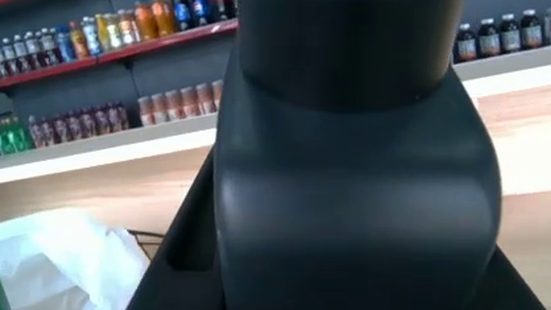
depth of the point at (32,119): 245 cm
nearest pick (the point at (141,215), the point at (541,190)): the point at (541,190)
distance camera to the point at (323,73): 6 cm
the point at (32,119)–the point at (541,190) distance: 259 cm
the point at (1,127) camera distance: 242 cm
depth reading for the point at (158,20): 221 cm
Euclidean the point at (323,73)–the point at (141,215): 64 cm
